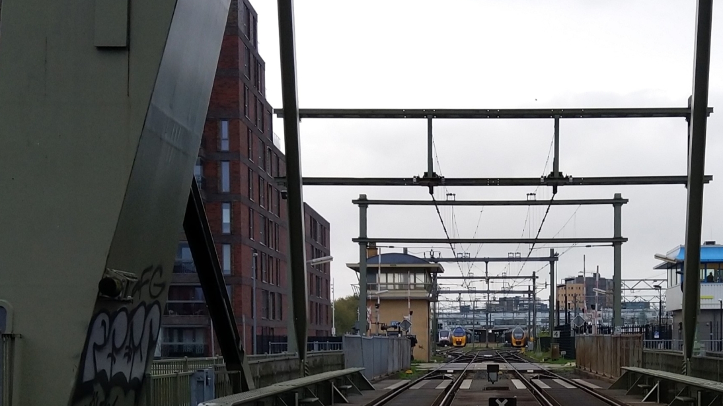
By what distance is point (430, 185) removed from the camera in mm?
27864

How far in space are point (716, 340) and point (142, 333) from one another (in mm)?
45514

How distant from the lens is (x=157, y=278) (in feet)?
45.1

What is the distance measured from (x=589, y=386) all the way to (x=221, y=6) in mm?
23386

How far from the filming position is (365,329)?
45060mm

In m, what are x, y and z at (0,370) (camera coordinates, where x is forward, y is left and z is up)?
(11.63, 3.48, -1.64)

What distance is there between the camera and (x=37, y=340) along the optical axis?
1200 centimetres

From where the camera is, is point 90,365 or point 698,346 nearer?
point 90,365

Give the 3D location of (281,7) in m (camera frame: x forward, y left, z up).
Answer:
(19.78, 1.33, 3.29)

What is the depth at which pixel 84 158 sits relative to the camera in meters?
12.2

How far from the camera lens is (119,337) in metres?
12.8

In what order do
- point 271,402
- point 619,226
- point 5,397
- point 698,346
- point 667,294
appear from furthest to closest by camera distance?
point 667,294, point 619,226, point 698,346, point 271,402, point 5,397

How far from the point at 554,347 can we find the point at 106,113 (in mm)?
65866

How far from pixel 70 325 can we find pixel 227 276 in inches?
2361

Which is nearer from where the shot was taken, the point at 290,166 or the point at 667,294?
the point at 290,166

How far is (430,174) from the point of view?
2765cm

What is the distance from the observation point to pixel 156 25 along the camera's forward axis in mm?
12453

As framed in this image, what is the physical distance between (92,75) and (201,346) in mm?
58934

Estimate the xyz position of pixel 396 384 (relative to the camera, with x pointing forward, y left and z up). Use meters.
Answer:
(38.21, -1.17, -6.02)

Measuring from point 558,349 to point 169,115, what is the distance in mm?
63701

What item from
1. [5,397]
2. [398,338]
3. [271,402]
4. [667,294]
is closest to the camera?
[5,397]

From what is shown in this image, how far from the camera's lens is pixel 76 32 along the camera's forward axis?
12507 mm

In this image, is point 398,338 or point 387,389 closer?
point 387,389
